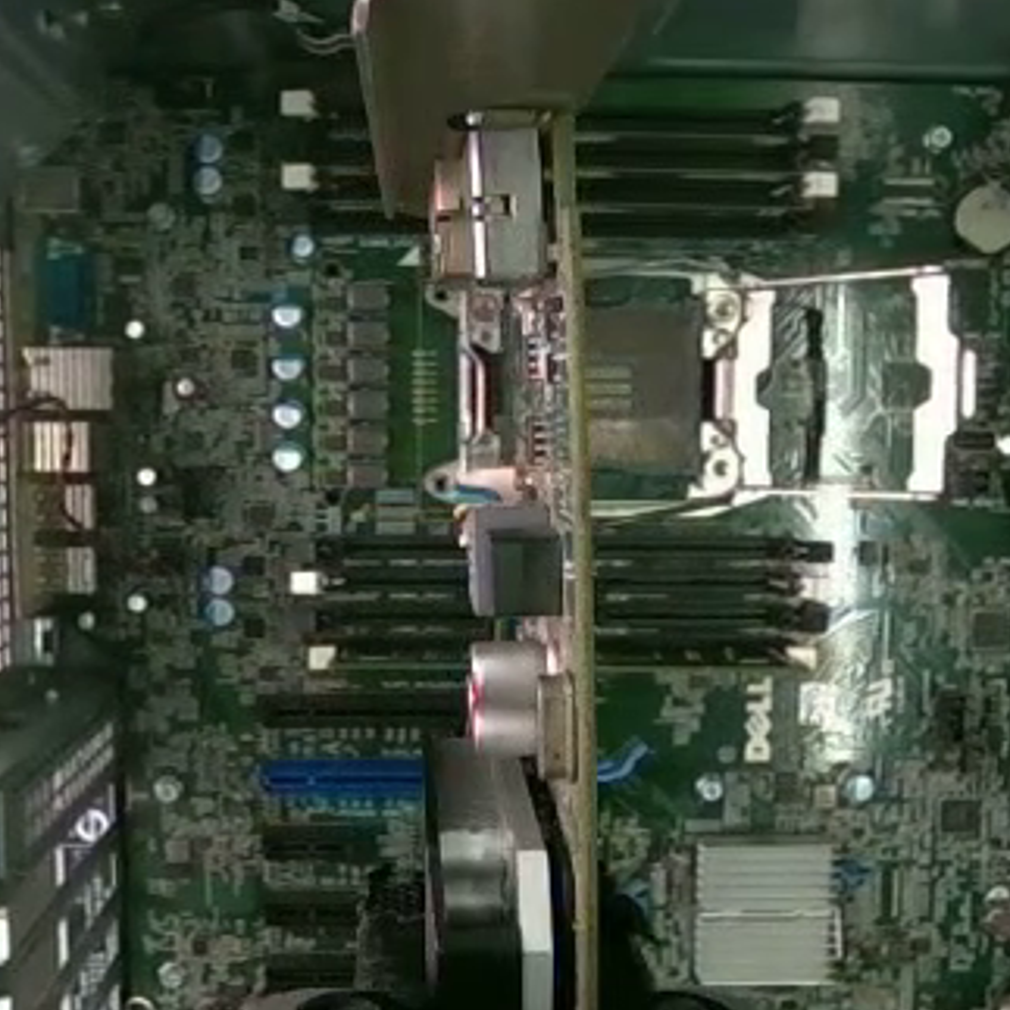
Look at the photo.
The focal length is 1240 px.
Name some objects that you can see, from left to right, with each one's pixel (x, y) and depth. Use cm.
black memory slot: [348, 170], 35.1 cm
black memory slot: [358, 601], 36.4 cm
black memory slot: [617, 605], 36.6 cm
black memory slot: [617, 655], 36.7 cm
black memory slot: [780, 129], 35.3 cm

